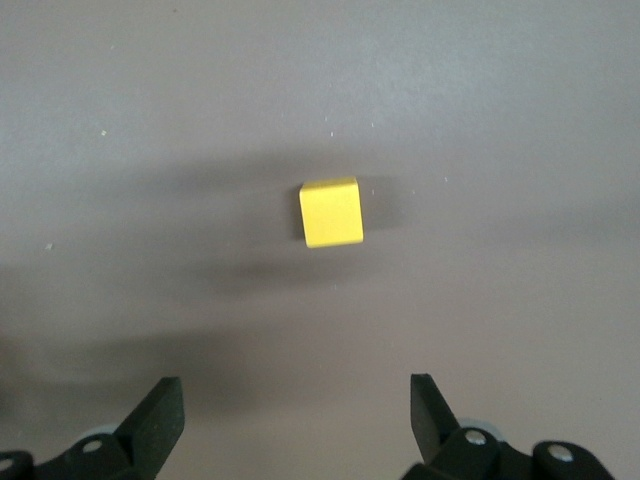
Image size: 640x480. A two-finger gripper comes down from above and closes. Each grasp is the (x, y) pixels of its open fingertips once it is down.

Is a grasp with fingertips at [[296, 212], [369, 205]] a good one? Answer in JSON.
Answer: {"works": true}

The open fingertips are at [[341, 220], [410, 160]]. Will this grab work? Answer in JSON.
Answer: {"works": false, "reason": "finger_hits_object"}

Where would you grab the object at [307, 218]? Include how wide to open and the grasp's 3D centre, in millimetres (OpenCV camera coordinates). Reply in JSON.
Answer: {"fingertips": [[294, 214], [370, 203]], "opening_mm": 71, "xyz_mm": [9, -30, 361]}

